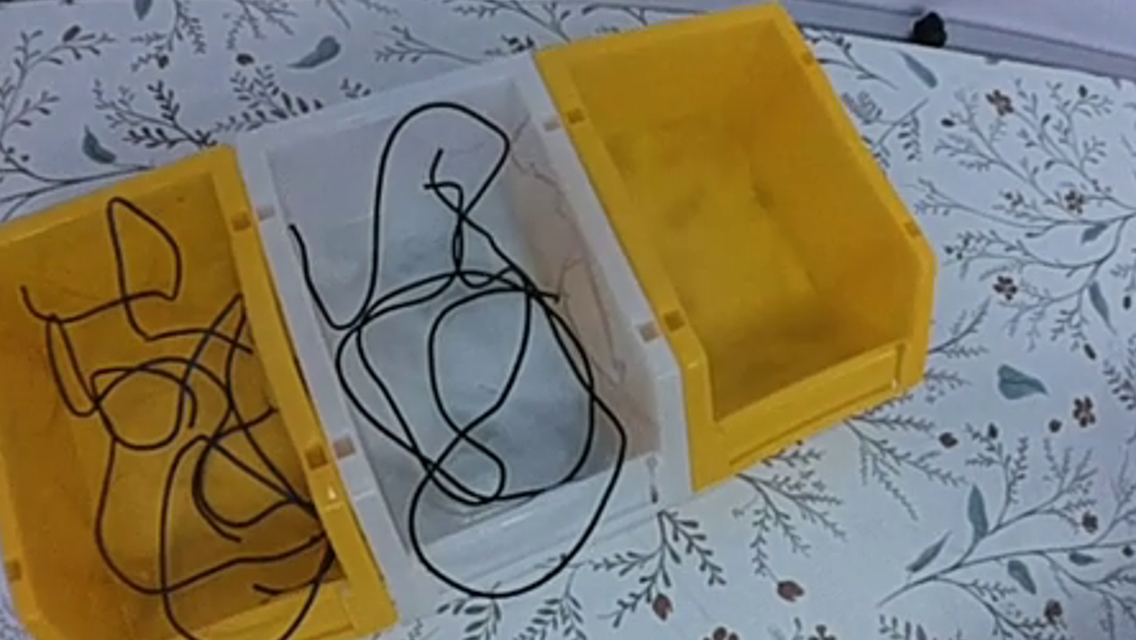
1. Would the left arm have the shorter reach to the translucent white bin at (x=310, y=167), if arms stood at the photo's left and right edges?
Yes
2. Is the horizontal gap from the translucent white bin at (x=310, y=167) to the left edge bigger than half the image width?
No
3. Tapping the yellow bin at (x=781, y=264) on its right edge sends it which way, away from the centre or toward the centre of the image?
Toward the centre
